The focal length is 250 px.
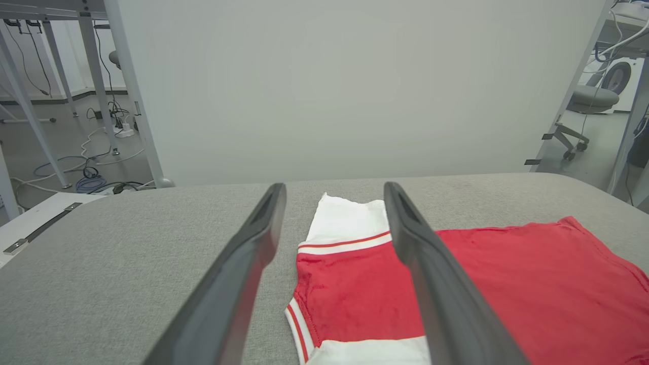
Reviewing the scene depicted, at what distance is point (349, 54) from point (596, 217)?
22.69 inches

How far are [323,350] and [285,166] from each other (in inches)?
21.50

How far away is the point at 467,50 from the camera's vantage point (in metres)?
0.616

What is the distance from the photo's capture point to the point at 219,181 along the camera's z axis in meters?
0.709

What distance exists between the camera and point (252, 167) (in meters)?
0.701

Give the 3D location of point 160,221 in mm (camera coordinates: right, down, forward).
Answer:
(-234, 69, 350)

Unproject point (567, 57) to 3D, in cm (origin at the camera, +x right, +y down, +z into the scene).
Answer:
(67.8, -32.4, 65.4)

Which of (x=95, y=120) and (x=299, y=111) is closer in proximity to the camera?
(x=299, y=111)

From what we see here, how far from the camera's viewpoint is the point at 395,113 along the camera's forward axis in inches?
26.54

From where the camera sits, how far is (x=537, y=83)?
2.242ft

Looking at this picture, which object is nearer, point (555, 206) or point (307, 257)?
point (307, 257)

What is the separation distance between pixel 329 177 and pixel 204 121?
37.3cm

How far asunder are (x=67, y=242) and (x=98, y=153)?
1.435 m

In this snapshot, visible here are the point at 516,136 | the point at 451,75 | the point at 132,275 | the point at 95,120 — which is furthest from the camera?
the point at 95,120

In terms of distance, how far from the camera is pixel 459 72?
640 mm

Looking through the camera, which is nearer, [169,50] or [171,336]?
[171,336]

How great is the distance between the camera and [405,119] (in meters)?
0.687

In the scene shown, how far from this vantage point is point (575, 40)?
63.2 centimetres

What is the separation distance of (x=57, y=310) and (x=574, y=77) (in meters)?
1.172

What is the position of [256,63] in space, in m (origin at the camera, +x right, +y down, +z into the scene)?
(-0.155, -0.257, 0.570)

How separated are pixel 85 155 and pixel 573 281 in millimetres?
1980

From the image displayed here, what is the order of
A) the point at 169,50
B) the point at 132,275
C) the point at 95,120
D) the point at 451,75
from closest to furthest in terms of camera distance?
the point at 132,275 → the point at 169,50 → the point at 451,75 → the point at 95,120

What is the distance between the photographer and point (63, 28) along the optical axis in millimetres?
2124
